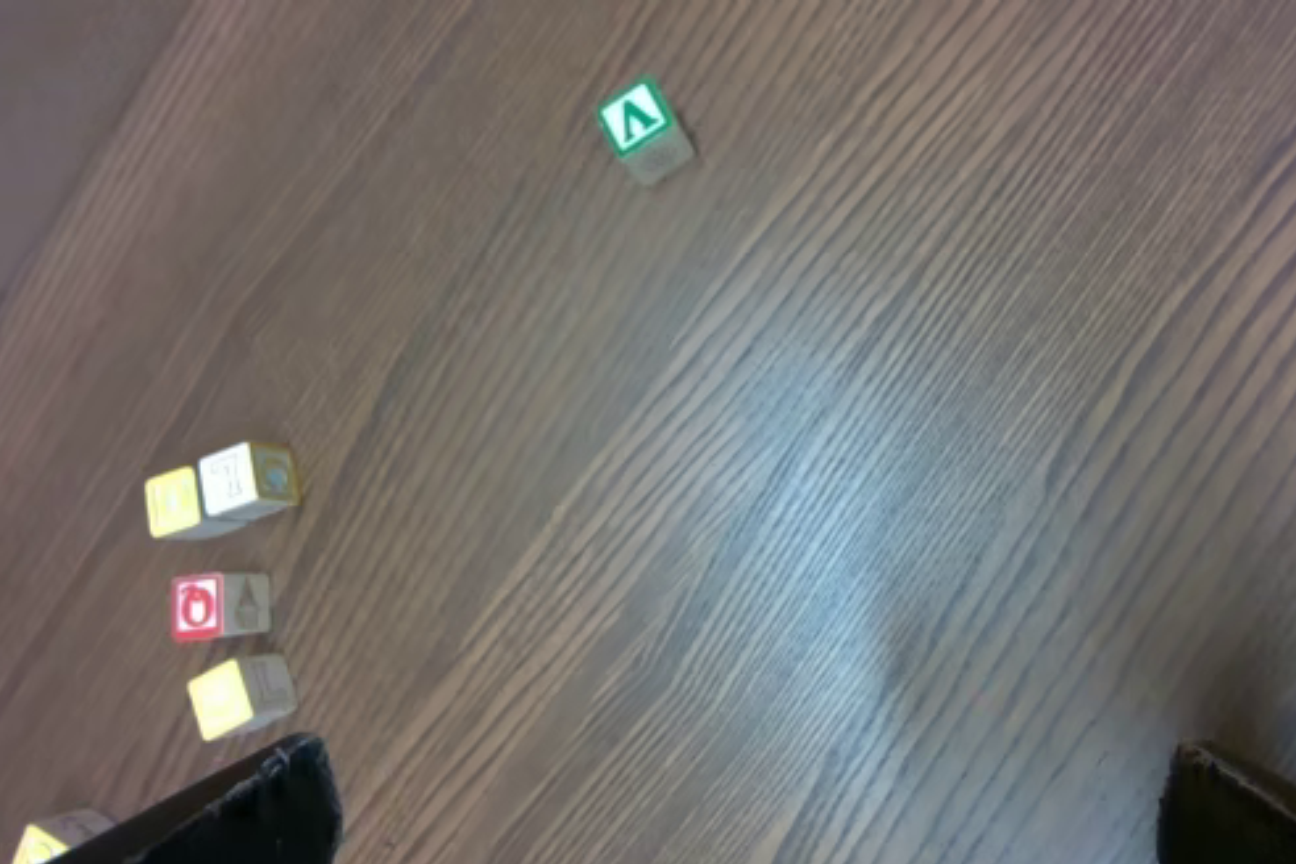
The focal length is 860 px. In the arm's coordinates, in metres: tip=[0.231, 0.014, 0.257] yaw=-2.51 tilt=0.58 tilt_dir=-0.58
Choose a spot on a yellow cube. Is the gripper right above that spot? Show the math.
Yellow cube: at (180, 522)
Where the gripper would land: (889, 624)
Error right in the image ≈ -0.343 m
Error up in the image ≈ 0.041 m
Image right, in the arm's axes = (cos(yaw), sin(yaw)) = (cos(-2.51), sin(-2.51)) = (-0.807, -0.590)
Image up, in the arm's axes = (-sin(yaw), cos(yaw)) = (0.590, -0.807)
Move = error right · image right + error up · image up = -0.343 · (-0.807, -0.590) + 0.041 · (0.590, -0.807) = (0.301, 0.169) m
Goal = tip + move = (0.231, 0.014) + (0.301, 0.169) = (0.532, 0.183) m
Length of the move = √(0.301² + 0.169²) = 0.345 m
Lined up (within 0.02 m)? 0.345 ≥ 0.02, so no
